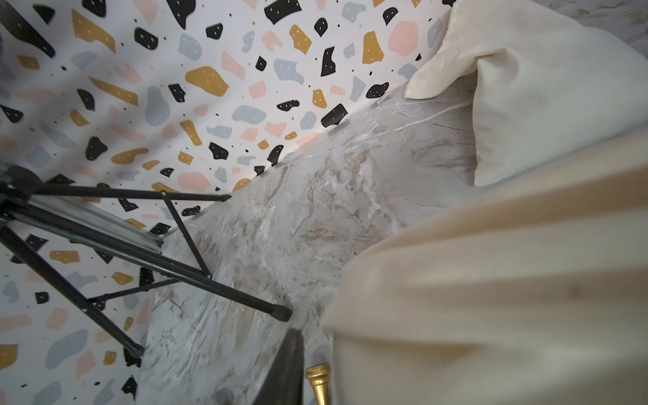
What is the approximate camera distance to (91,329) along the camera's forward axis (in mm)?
416

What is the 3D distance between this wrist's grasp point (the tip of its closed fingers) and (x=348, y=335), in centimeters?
16.4

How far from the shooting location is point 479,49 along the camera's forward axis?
28.1cm

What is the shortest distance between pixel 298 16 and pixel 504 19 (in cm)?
28.2

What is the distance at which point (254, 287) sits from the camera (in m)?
0.361

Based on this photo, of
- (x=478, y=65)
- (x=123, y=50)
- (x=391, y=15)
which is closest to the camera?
(x=478, y=65)

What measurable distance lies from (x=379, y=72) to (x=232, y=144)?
316mm

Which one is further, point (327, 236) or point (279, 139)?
point (279, 139)

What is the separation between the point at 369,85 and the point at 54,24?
0.455 m

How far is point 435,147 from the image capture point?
0.345m

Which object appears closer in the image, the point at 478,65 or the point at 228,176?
the point at 478,65

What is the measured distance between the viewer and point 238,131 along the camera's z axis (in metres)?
0.434

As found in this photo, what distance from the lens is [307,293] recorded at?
319 millimetres

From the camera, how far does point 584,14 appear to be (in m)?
0.352

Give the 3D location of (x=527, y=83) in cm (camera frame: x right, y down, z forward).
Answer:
(21.3, -12.3, 23.3)

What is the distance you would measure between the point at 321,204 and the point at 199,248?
271mm

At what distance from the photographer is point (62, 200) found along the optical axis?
42.1 centimetres

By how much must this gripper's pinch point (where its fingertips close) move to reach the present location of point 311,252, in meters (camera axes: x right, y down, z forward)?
(-0.014, 0.010, 0.252)

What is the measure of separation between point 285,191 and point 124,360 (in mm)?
435

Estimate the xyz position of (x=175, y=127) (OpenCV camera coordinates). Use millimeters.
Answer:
(-252, -136, 394)

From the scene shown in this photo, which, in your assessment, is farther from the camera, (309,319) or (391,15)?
(391,15)

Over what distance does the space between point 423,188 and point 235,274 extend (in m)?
0.326

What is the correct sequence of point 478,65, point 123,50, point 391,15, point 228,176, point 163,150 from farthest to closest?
point 228,176 > point 163,150 > point 391,15 > point 123,50 > point 478,65

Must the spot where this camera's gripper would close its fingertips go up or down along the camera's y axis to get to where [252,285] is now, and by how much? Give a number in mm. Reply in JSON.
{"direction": "down", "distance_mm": 61}

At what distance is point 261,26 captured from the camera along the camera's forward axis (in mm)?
340

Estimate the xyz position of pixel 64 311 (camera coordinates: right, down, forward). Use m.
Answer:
(-0.448, 0.163, 0.396)

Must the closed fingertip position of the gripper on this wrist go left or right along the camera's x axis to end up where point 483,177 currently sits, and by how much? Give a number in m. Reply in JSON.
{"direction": "right", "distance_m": 0.201}
